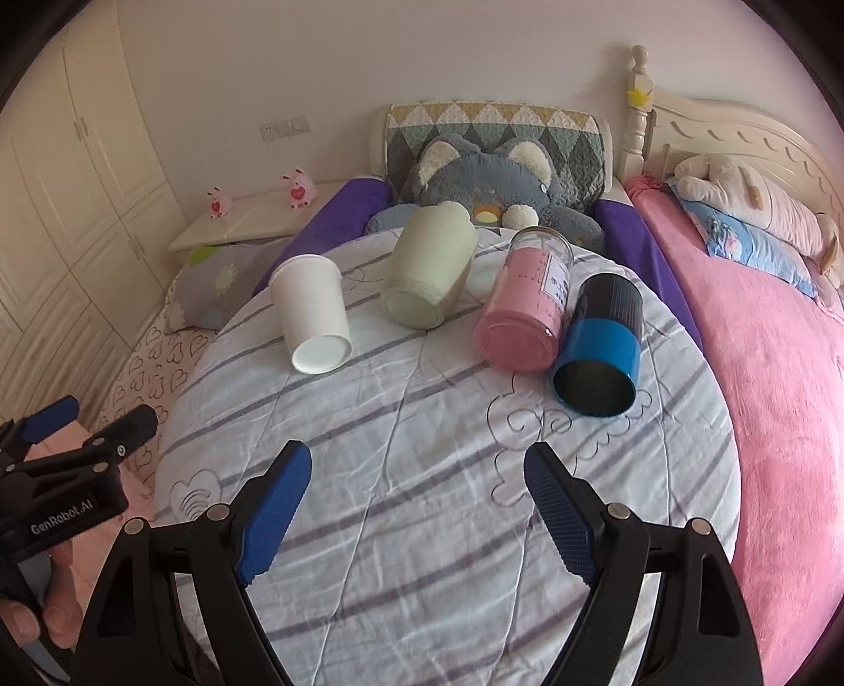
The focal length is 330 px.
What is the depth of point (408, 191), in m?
0.873
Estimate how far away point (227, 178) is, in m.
1.239
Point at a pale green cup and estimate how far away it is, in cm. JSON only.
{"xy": [430, 275], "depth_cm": 26.2}
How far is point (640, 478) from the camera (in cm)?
18.5
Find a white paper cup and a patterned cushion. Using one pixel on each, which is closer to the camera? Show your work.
White paper cup: pixel (314, 312), depth: about 25.3 cm
Patterned cushion: pixel (496, 127), depth: about 74.0 cm
Comparison: 25.3 < 74.0
Answer: white paper cup
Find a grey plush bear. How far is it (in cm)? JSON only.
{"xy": [486, 180], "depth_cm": 72.3}
